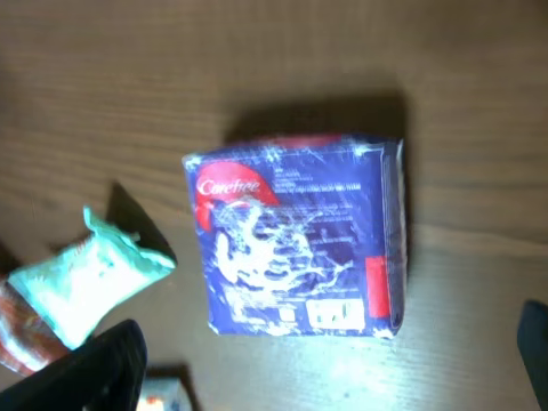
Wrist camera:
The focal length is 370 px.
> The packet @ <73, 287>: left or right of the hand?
Left
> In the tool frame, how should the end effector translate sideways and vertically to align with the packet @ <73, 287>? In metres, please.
0.20 metres to the left / 0.11 metres down
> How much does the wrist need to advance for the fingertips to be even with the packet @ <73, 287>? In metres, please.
0.17 metres
